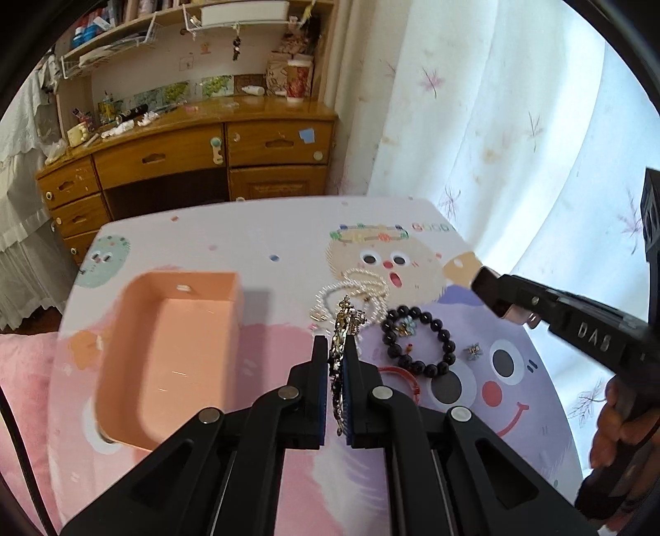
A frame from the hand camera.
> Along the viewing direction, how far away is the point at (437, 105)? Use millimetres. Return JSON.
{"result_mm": 381}
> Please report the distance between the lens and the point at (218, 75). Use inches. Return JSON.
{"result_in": 31.6}
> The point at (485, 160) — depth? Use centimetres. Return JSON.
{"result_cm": 31.3}
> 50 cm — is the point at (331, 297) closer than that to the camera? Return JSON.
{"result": true}
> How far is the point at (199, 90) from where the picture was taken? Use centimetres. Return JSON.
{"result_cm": 82.7}
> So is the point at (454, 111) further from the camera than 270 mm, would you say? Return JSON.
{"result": true}
